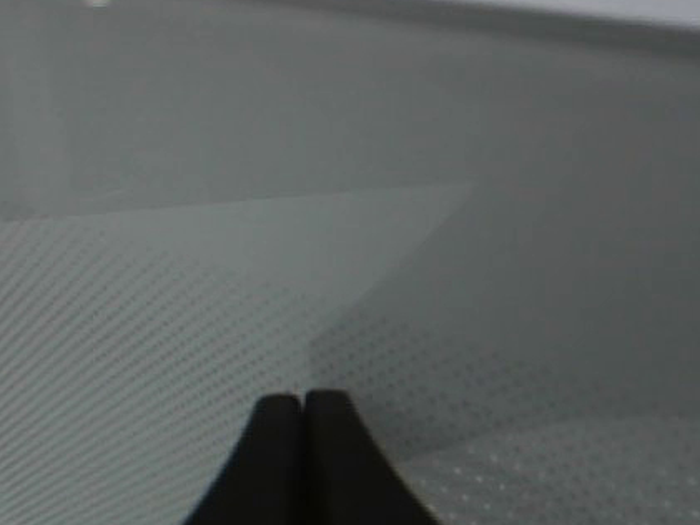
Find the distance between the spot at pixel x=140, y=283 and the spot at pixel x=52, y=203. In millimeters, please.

22 millimeters or so.

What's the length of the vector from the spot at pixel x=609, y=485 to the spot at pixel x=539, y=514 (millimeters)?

Estimated: 12 millimeters.

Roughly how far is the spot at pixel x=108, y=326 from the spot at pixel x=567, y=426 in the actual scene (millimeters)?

About 85 millimeters apart.

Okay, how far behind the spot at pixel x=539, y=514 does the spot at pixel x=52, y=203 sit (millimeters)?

Just about 24 millimeters.

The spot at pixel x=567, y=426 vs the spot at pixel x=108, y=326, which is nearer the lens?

The spot at pixel x=567, y=426 is closer.

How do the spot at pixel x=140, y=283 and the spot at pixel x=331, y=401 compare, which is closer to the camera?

The spot at pixel x=331, y=401 is closest.

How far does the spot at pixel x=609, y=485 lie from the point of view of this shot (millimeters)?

114 millimeters, roughly.

